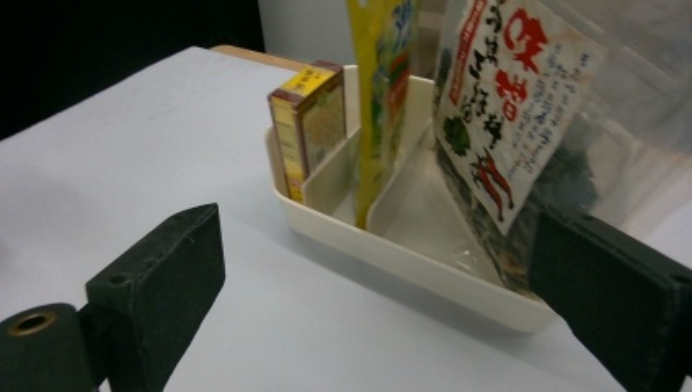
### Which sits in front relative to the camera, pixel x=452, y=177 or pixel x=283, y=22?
Pixel x=452, y=177, by the look of it.

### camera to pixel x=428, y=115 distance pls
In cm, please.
The depth is 31.4 centimeters.

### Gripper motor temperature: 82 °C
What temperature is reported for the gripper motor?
The reported gripper motor temperature is 82 °C.

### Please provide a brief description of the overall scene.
An off-white divided container holding several packaged goods rests on a white surface. Dark gripper fingers are visible at the lower left and lower right of the view. The background is black at the upper left and pale grey elsewhere.

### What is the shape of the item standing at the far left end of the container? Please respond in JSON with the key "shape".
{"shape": "rectangular box"}

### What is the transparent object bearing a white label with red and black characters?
It is a clear plastic bag with dark contents.

